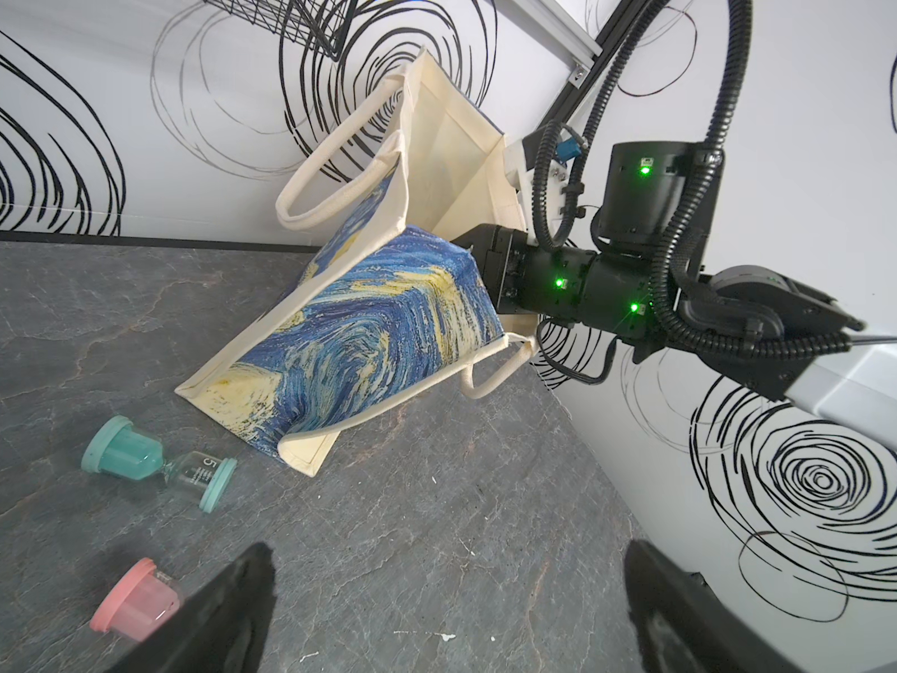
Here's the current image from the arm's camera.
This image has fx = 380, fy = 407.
> from the fingertips, is the canvas bag at (379,326) under 50 cm away
A) Yes
B) No
A)
> How far in front of the tool tip does the teal hourglass at (157,469) sit along the gripper's axis, ignoring sideways offset?
A) 9.4 cm
B) 17.7 cm
B)
> The teal hourglass at (157,469) left of the gripper?
A) Yes
B) No
A)
